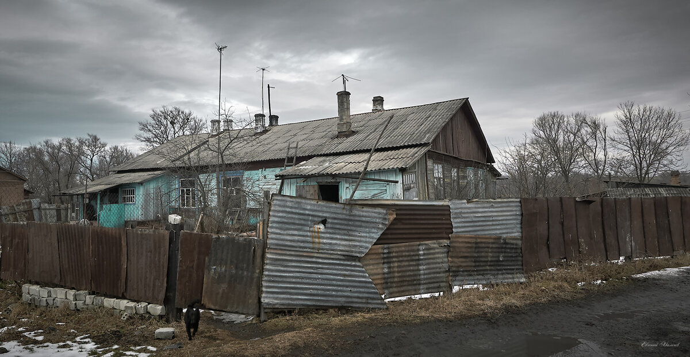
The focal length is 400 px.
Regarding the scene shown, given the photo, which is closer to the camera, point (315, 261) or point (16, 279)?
point (315, 261)

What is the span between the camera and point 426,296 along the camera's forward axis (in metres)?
6.31

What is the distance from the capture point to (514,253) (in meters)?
7.15

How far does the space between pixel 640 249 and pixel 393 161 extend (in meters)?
7.40

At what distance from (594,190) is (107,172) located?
45.0 meters

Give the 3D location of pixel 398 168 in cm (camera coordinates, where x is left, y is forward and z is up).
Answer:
(-180, 1338, 35)

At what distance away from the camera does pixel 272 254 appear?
18.1ft

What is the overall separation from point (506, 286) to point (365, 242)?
2701 mm

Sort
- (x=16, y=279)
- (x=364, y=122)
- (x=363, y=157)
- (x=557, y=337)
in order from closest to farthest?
1. (x=557, y=337)
2. (x=16, y=279)
3. (x=363, y=157)
4. (x=364, y=122)

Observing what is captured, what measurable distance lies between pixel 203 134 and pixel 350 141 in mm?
12129

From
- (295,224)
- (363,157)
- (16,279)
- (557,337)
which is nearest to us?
(557,337)

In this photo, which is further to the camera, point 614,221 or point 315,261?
point 614,221

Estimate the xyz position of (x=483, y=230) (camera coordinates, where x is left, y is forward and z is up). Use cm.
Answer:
(-242, 695, -90)

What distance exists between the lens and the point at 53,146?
159 ft

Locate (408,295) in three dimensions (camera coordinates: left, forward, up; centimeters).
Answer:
(-100, 625, -184)

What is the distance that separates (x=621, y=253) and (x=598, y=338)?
16.9 ft

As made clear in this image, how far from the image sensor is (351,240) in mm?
5906

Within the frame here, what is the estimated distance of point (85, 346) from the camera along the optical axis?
475cm

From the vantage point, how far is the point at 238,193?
639 inches

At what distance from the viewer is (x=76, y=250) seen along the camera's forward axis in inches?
263

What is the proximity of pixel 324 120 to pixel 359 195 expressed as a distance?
820 centimetres

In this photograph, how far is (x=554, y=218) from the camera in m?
7.76

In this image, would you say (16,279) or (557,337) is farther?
(16,279)
